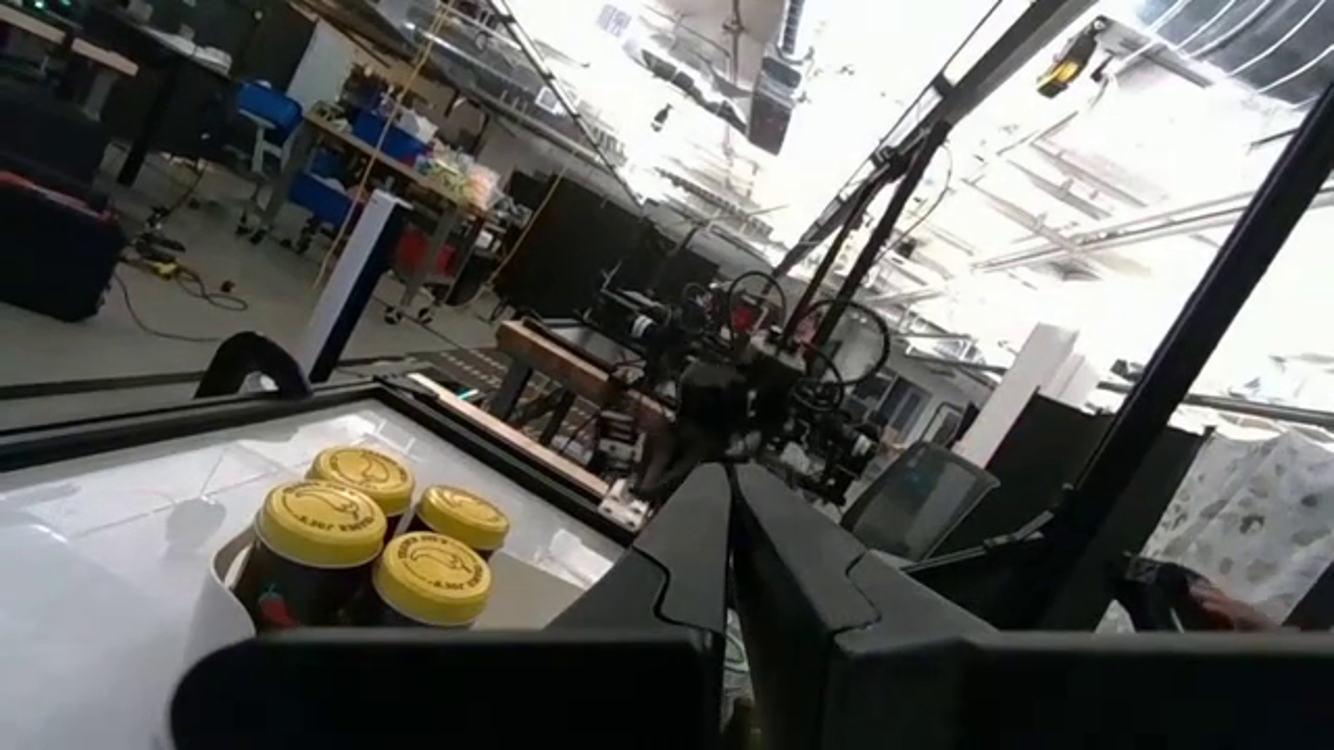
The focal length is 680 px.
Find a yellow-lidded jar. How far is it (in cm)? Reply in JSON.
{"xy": [455, 513], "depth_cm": 33.8}
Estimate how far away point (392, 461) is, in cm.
35.3
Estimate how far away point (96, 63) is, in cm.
293.0
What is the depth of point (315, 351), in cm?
276.7
